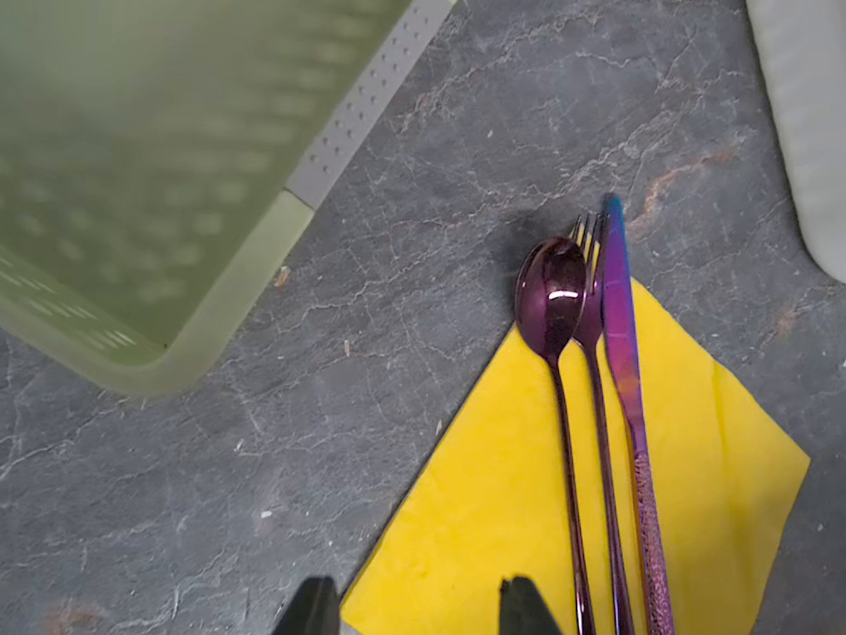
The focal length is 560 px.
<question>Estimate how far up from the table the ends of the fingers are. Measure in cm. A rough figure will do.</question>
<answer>15</answer>
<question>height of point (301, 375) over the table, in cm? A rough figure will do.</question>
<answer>0</answer>
